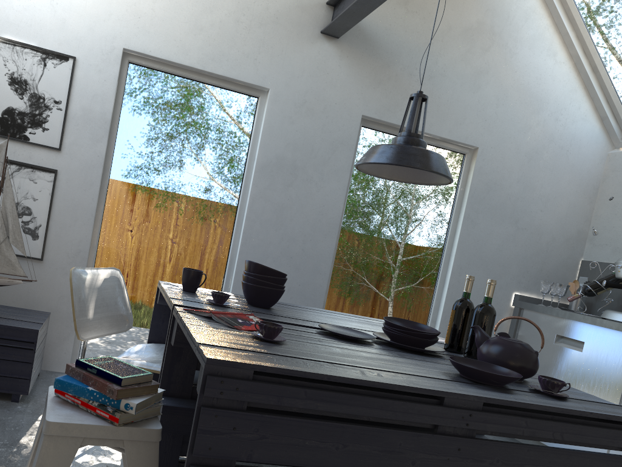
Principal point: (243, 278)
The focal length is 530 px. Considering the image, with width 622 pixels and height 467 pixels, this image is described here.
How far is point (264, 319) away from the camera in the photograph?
219 cm

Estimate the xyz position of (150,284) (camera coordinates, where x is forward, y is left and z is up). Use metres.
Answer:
(3.66, 0.65, -0.04)

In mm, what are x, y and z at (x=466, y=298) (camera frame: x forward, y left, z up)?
(2331, -968, -88)

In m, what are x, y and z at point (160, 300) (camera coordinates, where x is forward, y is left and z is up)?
(2.76, 0.44, -0.11)

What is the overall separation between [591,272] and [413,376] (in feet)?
11.4

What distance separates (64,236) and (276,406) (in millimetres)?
2439

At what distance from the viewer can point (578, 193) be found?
4269 millimetres

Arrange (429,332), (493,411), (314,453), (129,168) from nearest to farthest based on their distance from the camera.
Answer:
(314,453) → (493,411) → (429,332) → (129,168)

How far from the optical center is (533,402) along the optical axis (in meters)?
1.60

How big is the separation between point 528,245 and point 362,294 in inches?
56.3

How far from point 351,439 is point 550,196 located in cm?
369

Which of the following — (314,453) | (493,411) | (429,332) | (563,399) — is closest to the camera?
(314,453)

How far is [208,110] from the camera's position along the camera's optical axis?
3609mm

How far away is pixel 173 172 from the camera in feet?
11.8

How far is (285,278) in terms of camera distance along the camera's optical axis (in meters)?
2.54

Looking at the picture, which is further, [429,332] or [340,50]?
[340,50]

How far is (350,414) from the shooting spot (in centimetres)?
144

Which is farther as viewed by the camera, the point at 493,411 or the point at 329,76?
the point at 329,76

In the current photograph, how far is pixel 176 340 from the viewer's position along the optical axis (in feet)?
6.45

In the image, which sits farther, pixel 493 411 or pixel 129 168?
pixel 129 168

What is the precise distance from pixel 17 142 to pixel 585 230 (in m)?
4.32

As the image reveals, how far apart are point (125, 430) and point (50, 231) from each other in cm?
217

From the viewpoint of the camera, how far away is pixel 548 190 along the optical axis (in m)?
4.20
